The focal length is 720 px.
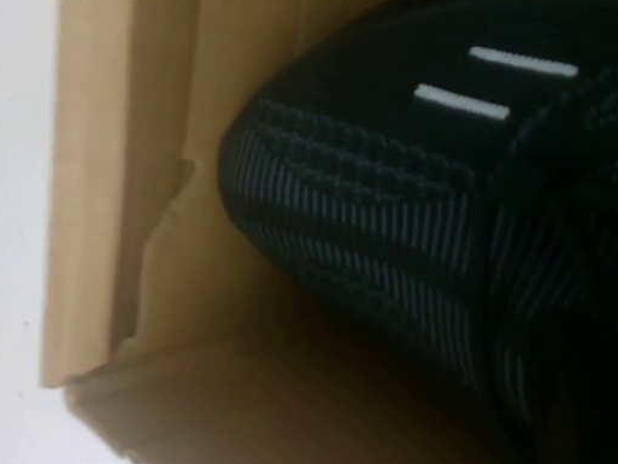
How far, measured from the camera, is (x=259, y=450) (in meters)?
0.179

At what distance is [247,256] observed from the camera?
0.224 meters

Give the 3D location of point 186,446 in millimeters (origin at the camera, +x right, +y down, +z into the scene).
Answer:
(-30, 53, 180)

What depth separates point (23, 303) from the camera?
1.676ft

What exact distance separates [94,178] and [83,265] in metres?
0.023

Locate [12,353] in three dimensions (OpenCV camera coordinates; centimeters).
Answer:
(-21.2, 8.7, 52.7)

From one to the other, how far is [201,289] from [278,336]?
36mm

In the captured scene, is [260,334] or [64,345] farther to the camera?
[260,334]

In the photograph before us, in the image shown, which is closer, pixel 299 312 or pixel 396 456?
pixel 396 456

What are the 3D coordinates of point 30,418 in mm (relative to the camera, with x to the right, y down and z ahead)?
(-194, 130, 514)

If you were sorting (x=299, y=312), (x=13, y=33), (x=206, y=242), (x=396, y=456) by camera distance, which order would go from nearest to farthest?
1. (x=396, y=456)
2. (x=206, y=242)
3. (x=299, y=312)
4. (x=13, y=33)

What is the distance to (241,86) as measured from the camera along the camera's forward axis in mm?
209

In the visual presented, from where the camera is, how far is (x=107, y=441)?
182 millimetres

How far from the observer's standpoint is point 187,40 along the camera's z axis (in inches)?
7.69

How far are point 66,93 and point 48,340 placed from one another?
0.065 m

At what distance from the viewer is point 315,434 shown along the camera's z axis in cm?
18.7

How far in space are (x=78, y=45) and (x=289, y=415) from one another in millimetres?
110

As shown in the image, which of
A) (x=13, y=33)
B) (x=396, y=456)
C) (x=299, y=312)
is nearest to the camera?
(x=396, y=456)

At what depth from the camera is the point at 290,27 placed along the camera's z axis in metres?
0.217

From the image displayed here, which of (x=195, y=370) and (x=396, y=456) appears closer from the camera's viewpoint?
(x=396, y=456)

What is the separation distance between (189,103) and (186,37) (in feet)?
0.057

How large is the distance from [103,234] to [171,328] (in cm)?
3.5

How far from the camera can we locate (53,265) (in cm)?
19.2
